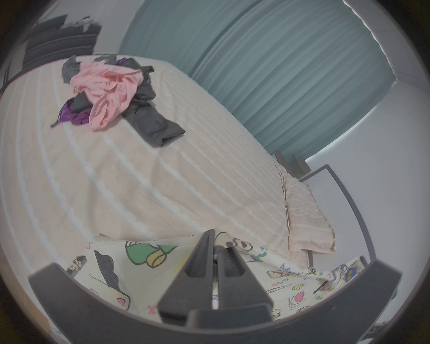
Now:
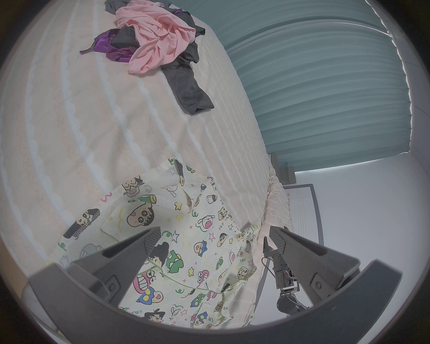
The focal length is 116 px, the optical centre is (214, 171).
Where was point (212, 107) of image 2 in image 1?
[183, 131]
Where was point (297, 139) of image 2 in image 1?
[293, 127]
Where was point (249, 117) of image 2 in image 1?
[234, 127]
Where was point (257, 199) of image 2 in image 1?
[272, 205]
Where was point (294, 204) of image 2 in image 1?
[318, 193]
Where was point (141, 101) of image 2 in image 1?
[108, 151]
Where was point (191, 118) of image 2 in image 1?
[162, 149]
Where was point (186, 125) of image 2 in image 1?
[158, 158]
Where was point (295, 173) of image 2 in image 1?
[306, 161]
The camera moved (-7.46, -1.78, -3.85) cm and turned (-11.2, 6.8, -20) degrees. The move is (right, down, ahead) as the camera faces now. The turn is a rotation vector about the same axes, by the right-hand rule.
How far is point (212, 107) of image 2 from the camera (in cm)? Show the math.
Match in image 1: (183, 131)
Lens distortion: too large to triangulate
Depth ≈ 36.0 cm
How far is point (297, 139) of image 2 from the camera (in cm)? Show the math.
Match in image 1: (293, 127)
Lens distortion: too large to triangulate
Depth ≈ 121.9 cm
